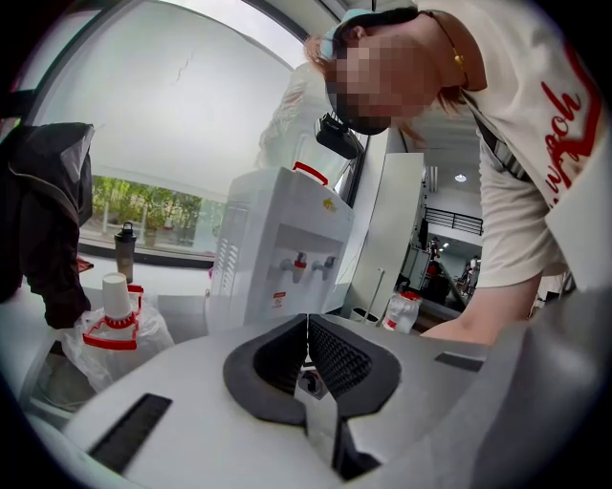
checking depth order, the surface at 304,242 or the surface at 276,238 nearer the camera? surface at 276,238
Which of the two, the surface at 403,266 or the surface at 411,195, is further from the camera? surface at 403,266
What's the distance to the surface at 233,228 from the camera position, in m? 0.317
From the camera's point of view, which is nearer: the surface at 213,201 or the surface at 359,137? surface at 213,201
